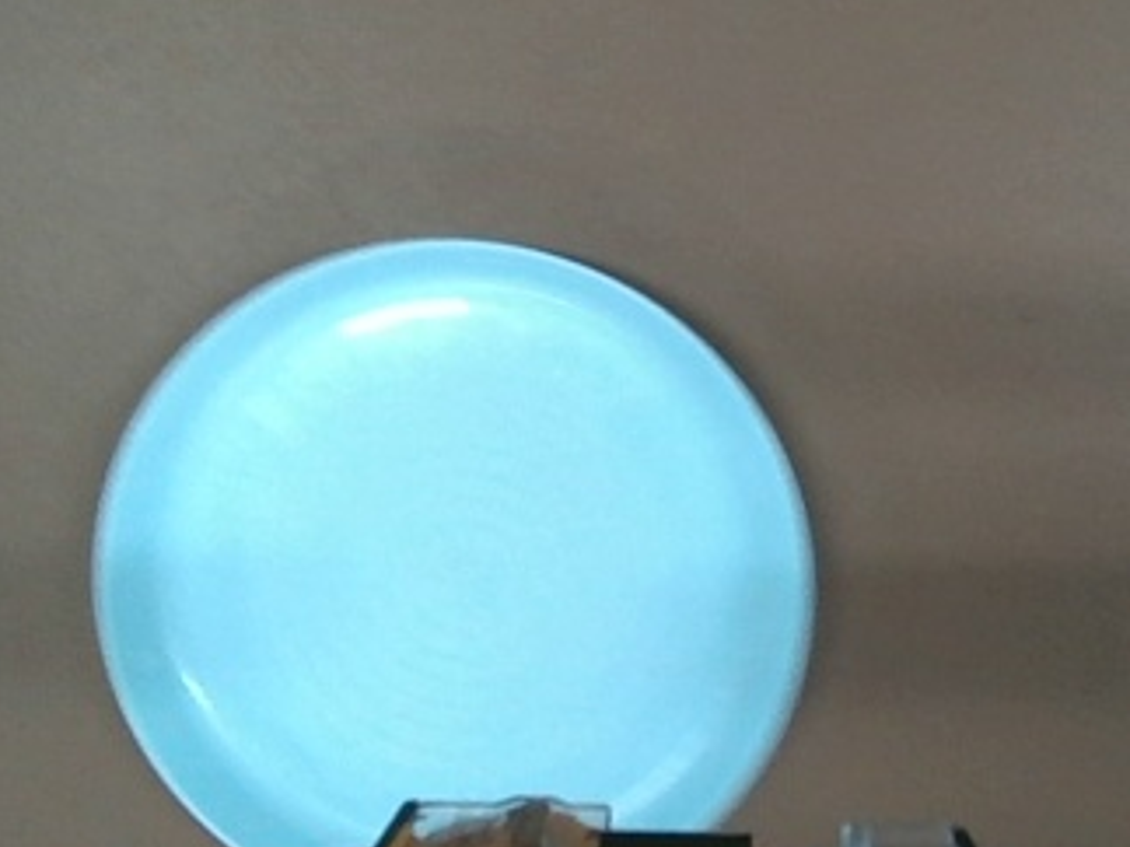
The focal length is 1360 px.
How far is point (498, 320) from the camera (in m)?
0.357
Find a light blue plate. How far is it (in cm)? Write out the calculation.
Location: (449, 526)
Endpoints: (96, 590), (802, 505)
Size in the image = sqrt((802 - 96)^2 + (590 - 505)^2) = 711 px
Physical size ≈ 18.6 cm
Distance = focal length * physical size / size in the image = 1360 * 18.6 / 711 = 35.6 cm
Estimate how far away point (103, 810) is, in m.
0.379
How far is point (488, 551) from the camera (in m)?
0.368
